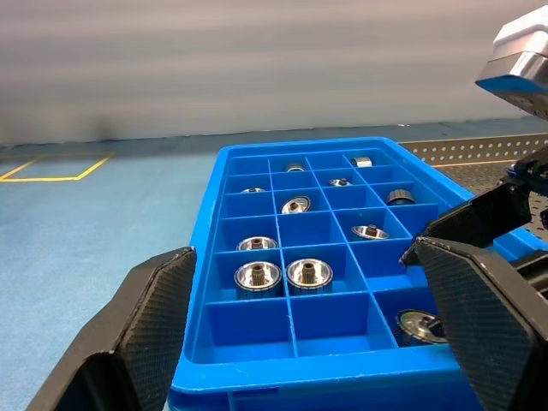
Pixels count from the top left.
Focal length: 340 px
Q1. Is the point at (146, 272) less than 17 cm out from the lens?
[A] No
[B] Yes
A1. [B] Yes

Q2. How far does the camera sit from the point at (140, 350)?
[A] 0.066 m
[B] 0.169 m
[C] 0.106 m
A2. [A] 0.066 m

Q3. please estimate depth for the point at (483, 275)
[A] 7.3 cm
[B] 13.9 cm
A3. [A] 7.3 cm

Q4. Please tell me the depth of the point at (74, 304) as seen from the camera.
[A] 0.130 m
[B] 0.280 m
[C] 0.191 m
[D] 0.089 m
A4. [B] 0.280 m

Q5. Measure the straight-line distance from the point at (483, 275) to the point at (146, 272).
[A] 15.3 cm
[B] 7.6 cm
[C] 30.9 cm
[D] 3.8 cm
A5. [B] 7.6 cm

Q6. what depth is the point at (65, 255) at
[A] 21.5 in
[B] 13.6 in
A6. [B] 13.6 in

